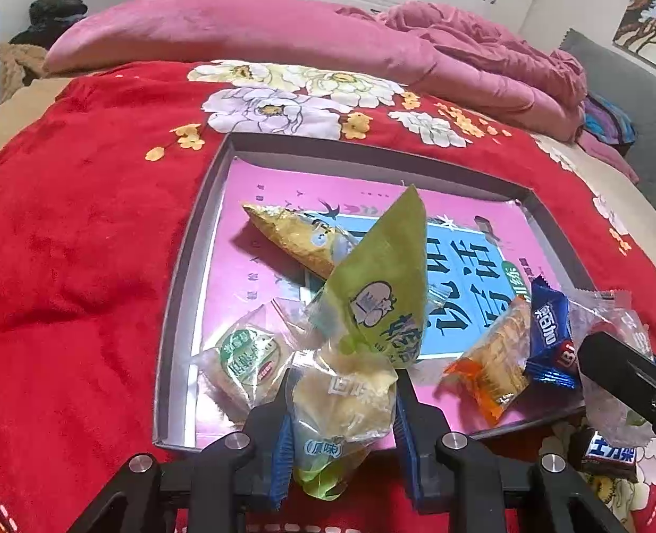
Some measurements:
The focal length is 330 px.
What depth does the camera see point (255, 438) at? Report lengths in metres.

From where the picture was taken, point (255, 438) is about 0.079 metres away.

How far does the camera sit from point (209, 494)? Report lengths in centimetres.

Seen from the camera, point (209, 494) lies at a depth of 5.5 centimetres.

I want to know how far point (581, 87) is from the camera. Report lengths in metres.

Point (581, 87) lies at roughly 0.665 metres from the camera.

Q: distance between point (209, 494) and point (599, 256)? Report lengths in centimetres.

Straight-line distance, point (209, 494) to point (599, 256): 42.0 centimetres.

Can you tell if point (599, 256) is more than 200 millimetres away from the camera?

yes

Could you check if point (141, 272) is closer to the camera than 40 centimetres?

yes

